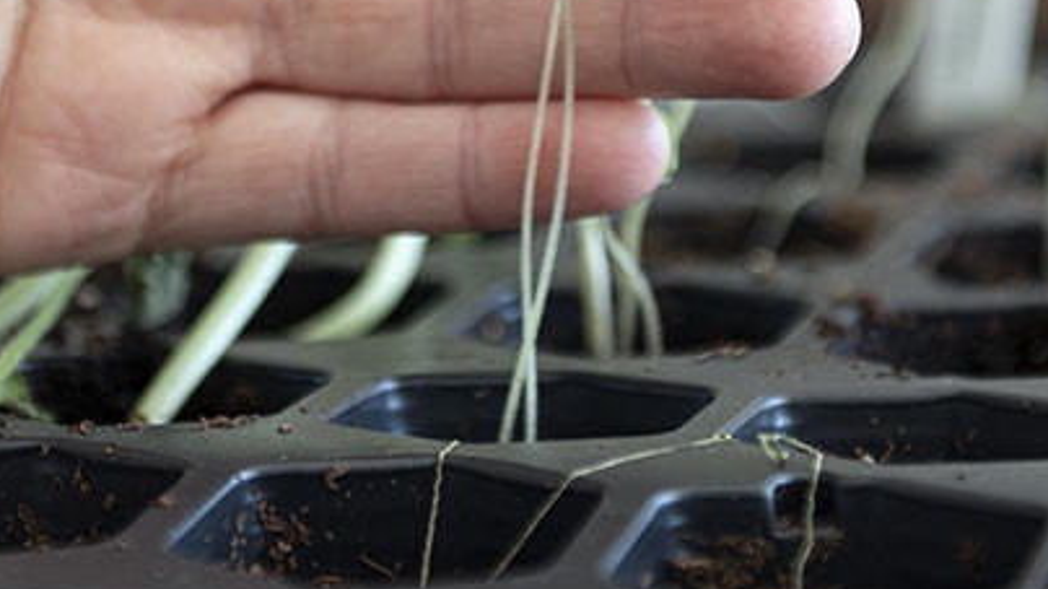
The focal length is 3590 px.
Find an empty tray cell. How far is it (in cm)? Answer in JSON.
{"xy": [826, 546], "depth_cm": 39.4}
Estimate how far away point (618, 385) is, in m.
0.436
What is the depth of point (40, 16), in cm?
46.9
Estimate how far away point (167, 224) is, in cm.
46.5
